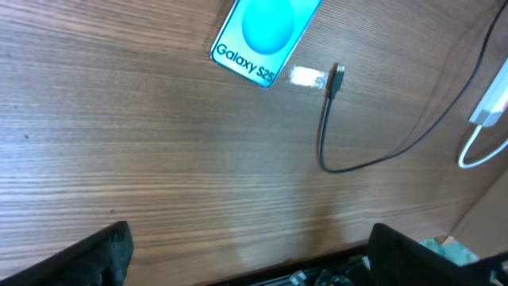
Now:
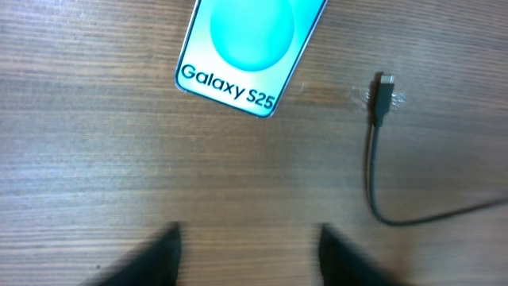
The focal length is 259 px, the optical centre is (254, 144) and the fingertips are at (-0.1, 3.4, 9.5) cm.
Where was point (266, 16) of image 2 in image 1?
[278, 16]
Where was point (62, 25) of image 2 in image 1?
[132, 1]
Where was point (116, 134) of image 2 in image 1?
[154, 93]
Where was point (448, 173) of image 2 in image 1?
[366, 136]
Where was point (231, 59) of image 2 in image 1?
[252, 44]
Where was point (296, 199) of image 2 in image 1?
[273, 151]
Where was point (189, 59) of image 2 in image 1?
[223, 40]
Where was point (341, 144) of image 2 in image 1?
[307, 111]
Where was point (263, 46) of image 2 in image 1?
[274, 37]
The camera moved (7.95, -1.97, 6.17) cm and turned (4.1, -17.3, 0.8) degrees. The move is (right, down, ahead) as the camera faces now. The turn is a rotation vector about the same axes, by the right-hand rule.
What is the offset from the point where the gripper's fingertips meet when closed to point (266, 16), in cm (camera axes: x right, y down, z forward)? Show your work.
In image 1: (278, 16)
Lens distortion: small
With the camera's turn undone = (278, 16) rotated by (-4.1, 17.3, -0.8) degrees = (358, 29)
Parallax in x = 358 - 266 = 92 px
Pixels from centre = 358 - 254 = 104 px
Depth = (focal length * move right - pixels from centre * move ahead) / parallax = (259 * 7.95 - 104 * 6.17) / 92 = (2059.05 - 641.68) / 92 = 1417.37 / 92 = 15.4 cm
Right of the camera = (x - centre x) * depth / focal length = (266 - 254) * 15.4 / 259 = 0.7 cm
Down from the camera = (y - centre y) * depth / focal length = (16 - 144) * 15.4 / 259 = -7.6 cm
From the fingertips = (right, down, depth) - fingertips = (0.7, -7.6, 15.4) - (-0.1, 3.4, 9.5) = (0.8, -11.0, 5.9) cm
Between the fingers? no
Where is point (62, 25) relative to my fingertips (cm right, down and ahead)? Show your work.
In image 1: (132, 1)
Lens distortion: small
With the camera's turn undone = (132, 1) rotated by (-4.1, 17.3, -0.8) degrees = (219, 36)
Parallax in x = 219 - 62 = 157 px
Pixels from centre = 219 - 254 = -35 px
Depth = (focal length * move right - pixels from centre * move ahead) / parallax = (259 * 7.95 - (-35) * 6.17) / 157 = (2059.05 - (-215.95)) / 157 = 2275 / 157 = 14.5 cm
Right of the camera ~ -10.9 cm
Down from the camera ~ -6.7 cm
From the fingertips = (right, down, depth) - fingertips = (-10.9, -6.7, 14.5) - (-0.1, 3.4, 9.5) = (-10.8, -10.1, 5.0) cm
Between the fingers? no
